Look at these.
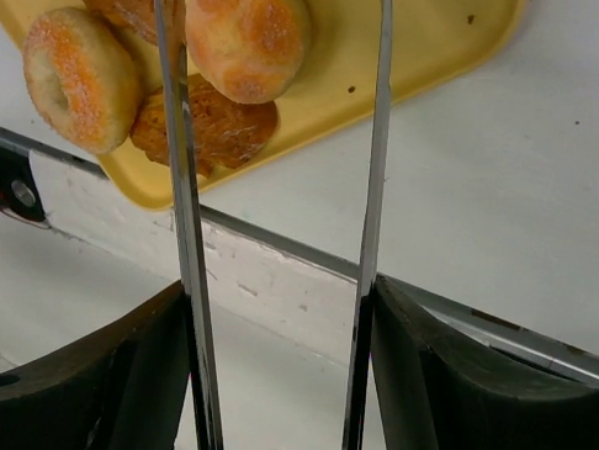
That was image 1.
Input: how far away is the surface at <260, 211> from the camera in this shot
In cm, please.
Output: 32.7 cm
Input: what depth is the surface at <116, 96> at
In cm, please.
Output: 27.9 cm
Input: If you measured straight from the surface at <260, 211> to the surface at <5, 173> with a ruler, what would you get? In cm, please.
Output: 28.6 cm
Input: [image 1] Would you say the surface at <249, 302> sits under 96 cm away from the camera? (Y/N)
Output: Y
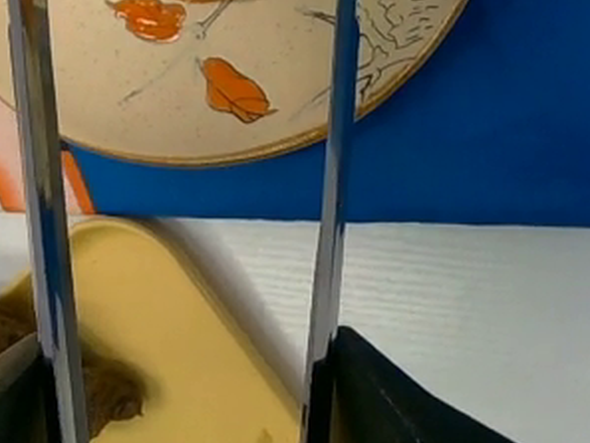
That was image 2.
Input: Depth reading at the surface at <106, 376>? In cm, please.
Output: 29.2 cm
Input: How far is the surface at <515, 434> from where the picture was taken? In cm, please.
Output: 25.1 cm
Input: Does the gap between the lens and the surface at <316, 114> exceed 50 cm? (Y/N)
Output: N
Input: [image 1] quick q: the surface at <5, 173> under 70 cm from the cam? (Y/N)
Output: Y
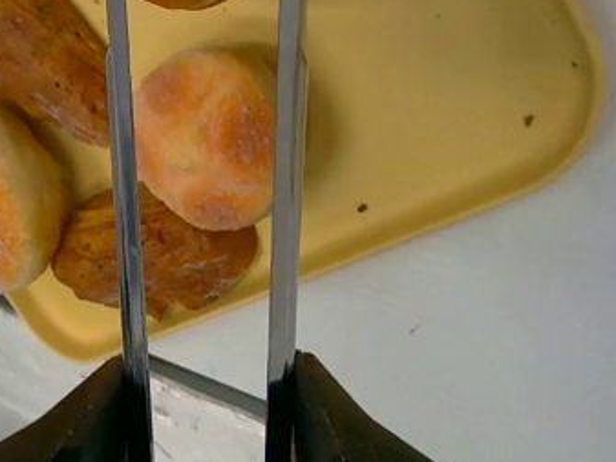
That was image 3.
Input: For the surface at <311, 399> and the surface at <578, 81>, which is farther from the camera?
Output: the surface at <578, 81>
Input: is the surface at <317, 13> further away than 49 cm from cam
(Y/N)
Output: N
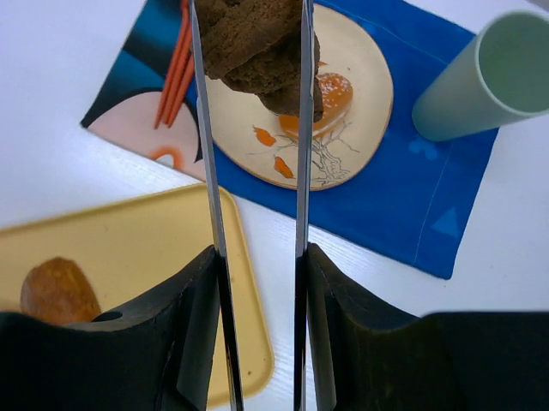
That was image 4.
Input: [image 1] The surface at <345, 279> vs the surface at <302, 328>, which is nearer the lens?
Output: the surface at <345, 279>
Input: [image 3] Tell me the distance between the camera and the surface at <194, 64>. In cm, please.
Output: 23.6 cm
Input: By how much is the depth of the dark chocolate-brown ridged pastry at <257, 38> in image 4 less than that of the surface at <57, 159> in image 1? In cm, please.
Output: 25.9 cm
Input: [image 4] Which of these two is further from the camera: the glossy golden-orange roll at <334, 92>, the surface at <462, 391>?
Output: the glossy golden-orange roll at <334, 92>
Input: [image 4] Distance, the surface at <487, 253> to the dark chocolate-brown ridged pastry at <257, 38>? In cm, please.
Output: 36.6 cm
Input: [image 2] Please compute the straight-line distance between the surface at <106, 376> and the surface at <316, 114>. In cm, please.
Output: 13.6 cm
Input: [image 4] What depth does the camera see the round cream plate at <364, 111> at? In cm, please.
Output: 36.5 cm
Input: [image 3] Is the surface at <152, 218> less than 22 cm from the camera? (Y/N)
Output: N
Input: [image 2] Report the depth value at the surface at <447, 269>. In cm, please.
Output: 24.5 cm
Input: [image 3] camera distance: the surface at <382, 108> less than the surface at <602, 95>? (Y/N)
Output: N
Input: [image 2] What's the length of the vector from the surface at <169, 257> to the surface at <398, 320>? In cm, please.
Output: 8.0 cm
